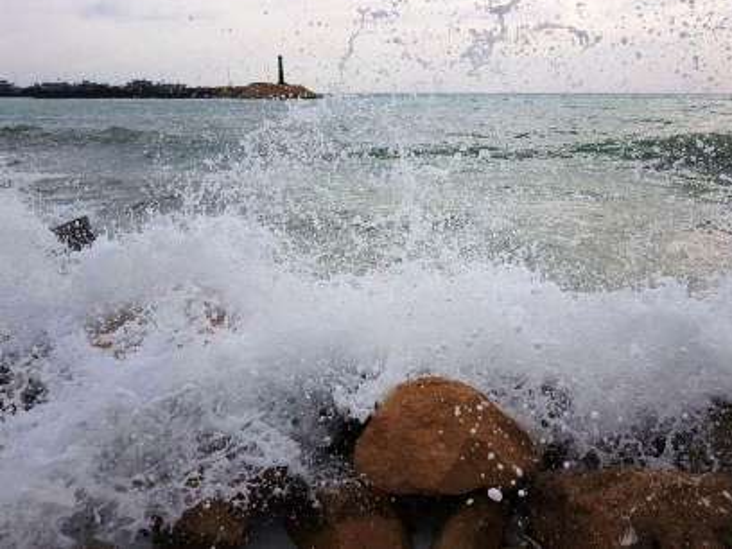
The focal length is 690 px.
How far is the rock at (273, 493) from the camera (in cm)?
271.7
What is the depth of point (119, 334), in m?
3.76
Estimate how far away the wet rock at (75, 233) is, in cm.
577.3
